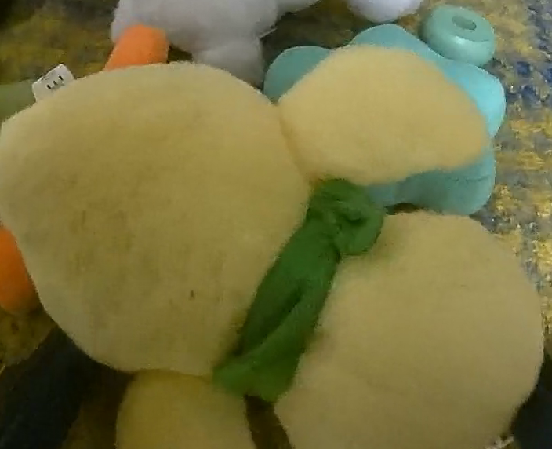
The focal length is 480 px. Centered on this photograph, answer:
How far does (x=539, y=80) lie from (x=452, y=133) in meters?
0.15

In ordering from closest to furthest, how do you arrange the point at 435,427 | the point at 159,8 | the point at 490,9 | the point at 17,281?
the point at 435,427
the point at 17,281
the point at 159,8
the point at 490,9

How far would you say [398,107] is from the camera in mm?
85

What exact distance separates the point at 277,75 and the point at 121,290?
3.55 inches

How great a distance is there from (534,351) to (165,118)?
0.256ft

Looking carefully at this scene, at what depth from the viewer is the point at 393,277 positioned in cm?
7.9

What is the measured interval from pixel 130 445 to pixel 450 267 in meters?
0.07

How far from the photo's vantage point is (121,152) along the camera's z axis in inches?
3.16

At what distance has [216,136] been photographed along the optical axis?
0.08 meters

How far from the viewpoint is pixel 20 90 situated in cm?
12.1

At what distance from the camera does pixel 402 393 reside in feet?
0.24

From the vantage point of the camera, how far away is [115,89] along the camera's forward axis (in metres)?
0.08

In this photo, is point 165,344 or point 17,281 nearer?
point 165,344

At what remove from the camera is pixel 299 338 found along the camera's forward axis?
0.261ft

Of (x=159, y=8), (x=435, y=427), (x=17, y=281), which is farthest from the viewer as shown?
(x=159, y=8)

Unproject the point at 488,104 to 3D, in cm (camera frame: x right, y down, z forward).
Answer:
(6.8, -3.7, 14.2)

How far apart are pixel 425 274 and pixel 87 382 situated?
0.243ft

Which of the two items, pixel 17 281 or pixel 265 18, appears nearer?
pixel 17 281

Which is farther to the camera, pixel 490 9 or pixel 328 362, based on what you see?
pixel 490 9

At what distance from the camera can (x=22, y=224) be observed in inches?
3.17

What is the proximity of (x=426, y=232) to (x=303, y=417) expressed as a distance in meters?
0.04

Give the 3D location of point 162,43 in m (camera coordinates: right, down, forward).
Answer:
(-0.031, -0.048, 0.123)

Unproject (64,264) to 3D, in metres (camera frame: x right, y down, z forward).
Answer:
(-0.038, 0.008, 0.081)
